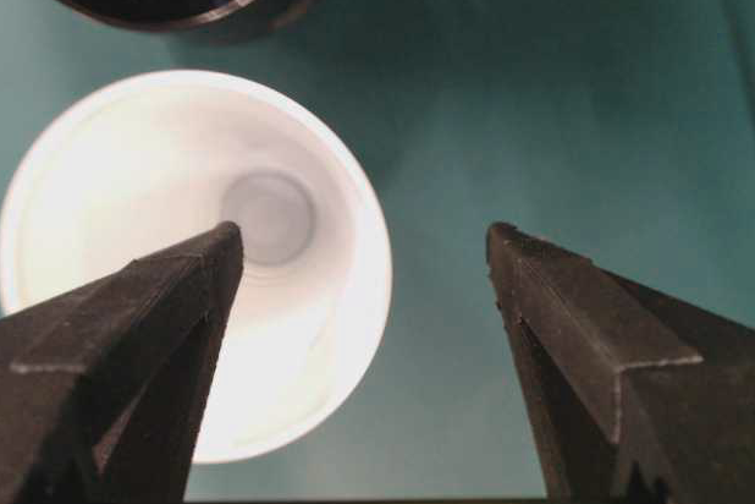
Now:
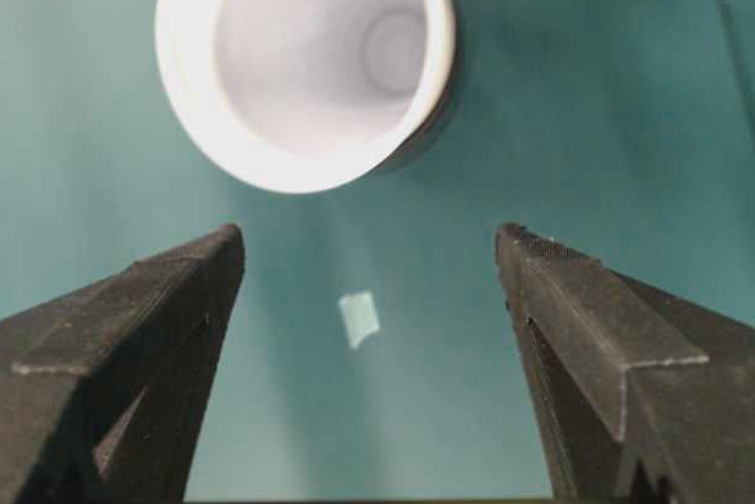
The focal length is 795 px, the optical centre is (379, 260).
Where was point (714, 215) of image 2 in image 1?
[669, 64]
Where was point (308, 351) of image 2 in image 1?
hidden
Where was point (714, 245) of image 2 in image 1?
[669, 101]
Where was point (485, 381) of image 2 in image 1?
[400, 285]
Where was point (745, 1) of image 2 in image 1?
out of view
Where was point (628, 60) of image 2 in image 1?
out of view
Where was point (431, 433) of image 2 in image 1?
hidden
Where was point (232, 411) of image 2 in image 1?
hidden
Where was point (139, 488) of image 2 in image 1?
on the gripper
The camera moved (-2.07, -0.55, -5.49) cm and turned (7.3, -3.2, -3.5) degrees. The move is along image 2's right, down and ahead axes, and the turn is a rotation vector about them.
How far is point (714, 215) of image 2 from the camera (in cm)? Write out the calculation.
In image 1: (669, 64)
Lens distortion: small
With the camera's turn undone = (669, 64) rotated by (-7.3, 3.2, 3.5) degrees = (722, 185)
Parallax in y = 185 − 215 = -30 px
Pixels from centre = 185 − 260 = -75 px
Depth = (focal length × move down − pixels from centre × move ahead) / parallax = (795 × (-0.55) − (-75) × (-5.49)) / (-30) = (-437.25 − 411.75) / (-30) = -849 / (-30) = 28.3 cm
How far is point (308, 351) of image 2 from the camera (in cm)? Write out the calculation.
In image 1: hidden, so can't triangulate
Depth by eye ≈ 29.9 cm
